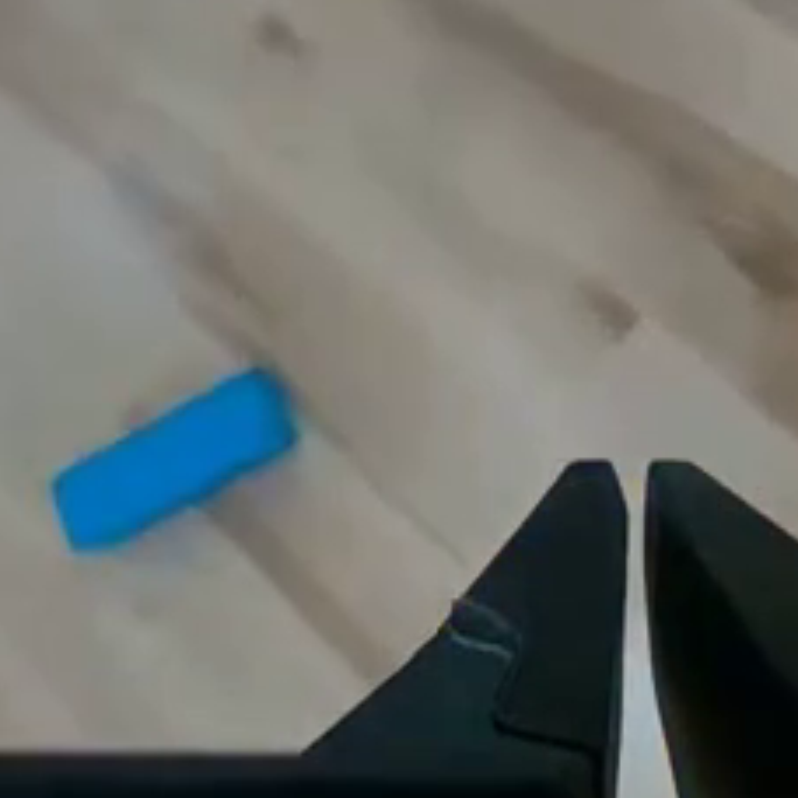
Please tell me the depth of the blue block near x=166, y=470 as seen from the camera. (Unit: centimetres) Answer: Approx. 33.5 centimetres.
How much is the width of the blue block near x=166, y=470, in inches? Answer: Approx. 1.1 inches.
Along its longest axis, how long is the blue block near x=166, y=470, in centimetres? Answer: Approx. 7.8 centimetres.
